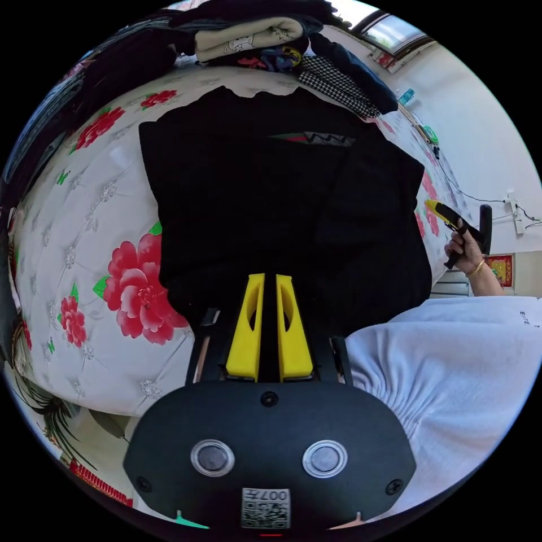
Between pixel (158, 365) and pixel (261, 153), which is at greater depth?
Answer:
It would be pixel (261, 153).
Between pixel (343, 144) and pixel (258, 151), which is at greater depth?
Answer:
It would be pixel (343, 144).
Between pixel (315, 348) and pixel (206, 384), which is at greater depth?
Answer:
It would be pixel (315, 348).
